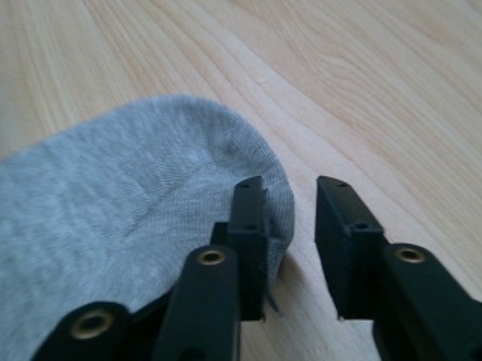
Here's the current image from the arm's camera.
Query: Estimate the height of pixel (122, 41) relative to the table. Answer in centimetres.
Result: It's 0.0 centimeters up.
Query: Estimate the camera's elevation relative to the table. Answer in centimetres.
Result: The camera is at 11.6 centimeters.
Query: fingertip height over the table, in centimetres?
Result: I'd estimate 1.7 centimeters.
